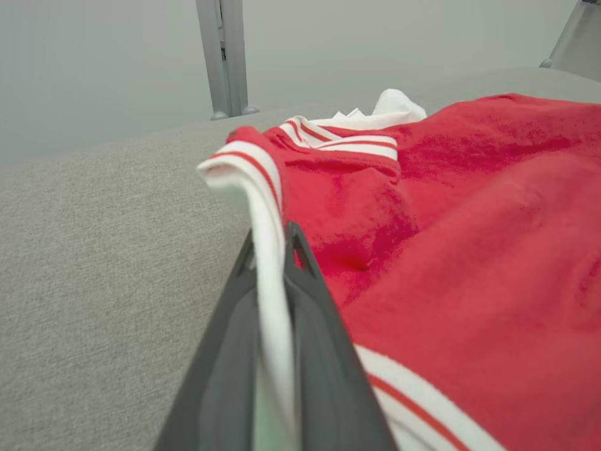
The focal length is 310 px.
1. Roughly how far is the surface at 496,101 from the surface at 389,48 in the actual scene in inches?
20.0 inches
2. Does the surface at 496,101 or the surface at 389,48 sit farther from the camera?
The surface at 389,48
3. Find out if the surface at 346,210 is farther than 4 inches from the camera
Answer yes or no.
Yes
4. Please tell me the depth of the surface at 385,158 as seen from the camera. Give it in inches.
8.9 inches
